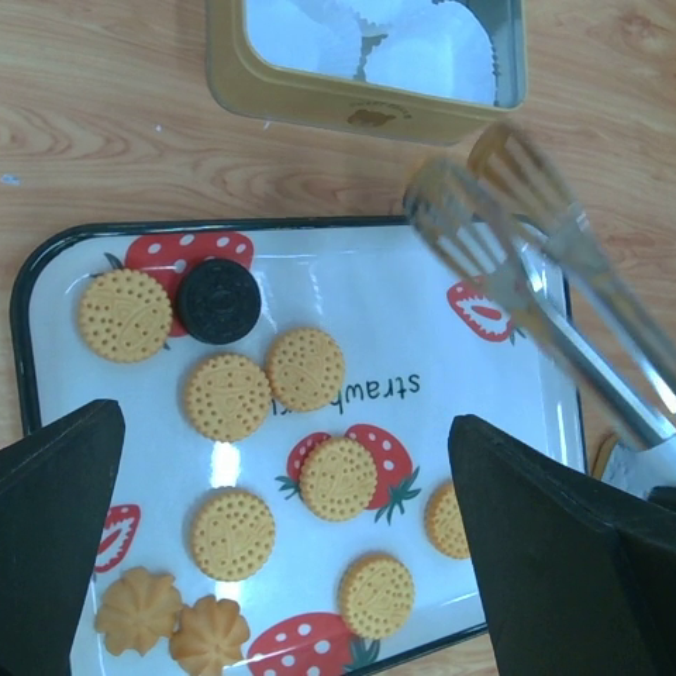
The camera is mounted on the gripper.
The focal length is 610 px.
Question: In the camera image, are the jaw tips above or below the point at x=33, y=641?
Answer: above

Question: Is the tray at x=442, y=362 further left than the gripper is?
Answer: no

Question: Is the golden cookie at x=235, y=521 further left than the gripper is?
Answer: yes

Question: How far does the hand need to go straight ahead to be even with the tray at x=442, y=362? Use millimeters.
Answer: 164 millimeters

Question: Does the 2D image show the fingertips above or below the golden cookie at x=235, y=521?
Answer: above

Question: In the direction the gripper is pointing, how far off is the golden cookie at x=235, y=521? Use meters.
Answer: 0.054 meters

